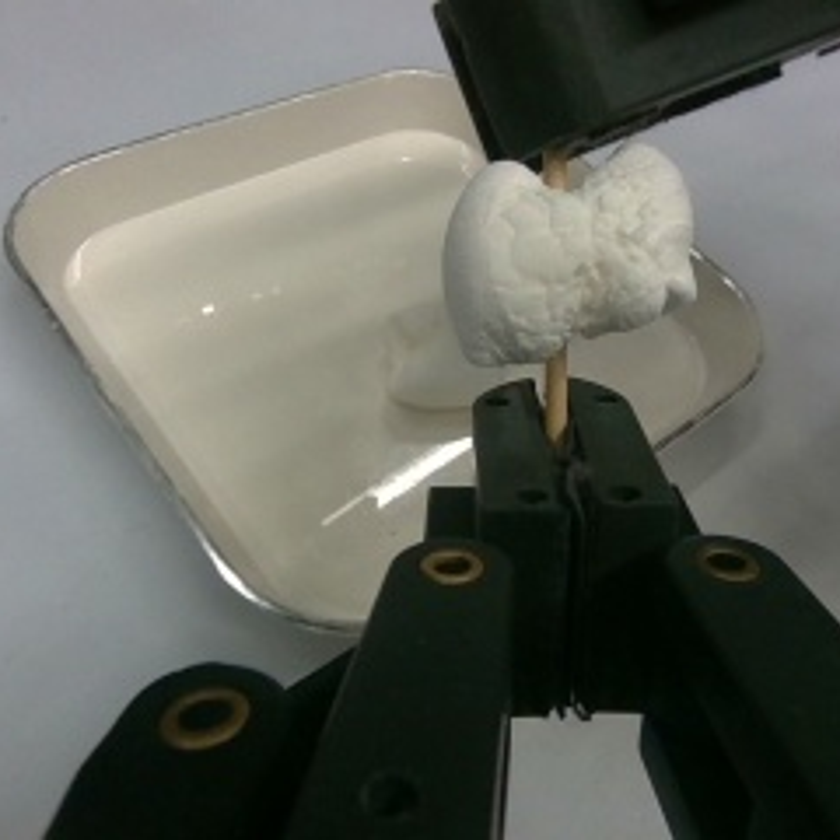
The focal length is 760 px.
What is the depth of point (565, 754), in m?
0.146
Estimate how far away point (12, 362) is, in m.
0.178
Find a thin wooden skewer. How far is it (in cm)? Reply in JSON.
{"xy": [554, 386], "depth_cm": 10.0}
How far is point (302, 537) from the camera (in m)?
0.160
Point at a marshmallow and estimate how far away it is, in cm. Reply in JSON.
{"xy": [572, 260], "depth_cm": 9.1}
